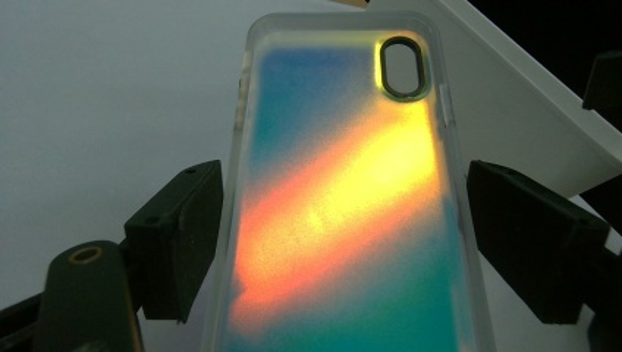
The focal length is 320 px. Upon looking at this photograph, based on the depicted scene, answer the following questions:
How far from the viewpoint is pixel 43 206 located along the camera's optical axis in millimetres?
128

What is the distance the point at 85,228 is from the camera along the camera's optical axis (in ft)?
0.429

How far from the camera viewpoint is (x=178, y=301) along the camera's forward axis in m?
0.071

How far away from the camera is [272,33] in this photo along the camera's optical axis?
0.377 feet

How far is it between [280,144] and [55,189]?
109mm

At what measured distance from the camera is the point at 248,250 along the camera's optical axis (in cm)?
8.1

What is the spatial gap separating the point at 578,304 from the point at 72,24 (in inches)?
10.74

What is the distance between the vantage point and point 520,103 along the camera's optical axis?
10.06 inches

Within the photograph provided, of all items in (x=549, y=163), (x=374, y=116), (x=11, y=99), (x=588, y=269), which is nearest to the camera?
(x=588, y=269)

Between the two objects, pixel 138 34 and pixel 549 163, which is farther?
pixel 549 163

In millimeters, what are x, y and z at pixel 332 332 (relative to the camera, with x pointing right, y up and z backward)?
(5, -36, -73)

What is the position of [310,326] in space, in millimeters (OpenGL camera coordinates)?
(0, -35, -74)

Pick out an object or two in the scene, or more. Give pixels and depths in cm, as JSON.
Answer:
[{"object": "phone case", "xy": [345, 206], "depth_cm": 8.5}]

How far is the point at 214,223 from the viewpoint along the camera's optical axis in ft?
0.286

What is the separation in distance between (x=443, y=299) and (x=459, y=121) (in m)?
0.256

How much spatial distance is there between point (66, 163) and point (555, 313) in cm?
18.5

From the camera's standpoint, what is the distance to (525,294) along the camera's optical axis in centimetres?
7.9

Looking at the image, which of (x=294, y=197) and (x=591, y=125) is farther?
(x=591, y=125)
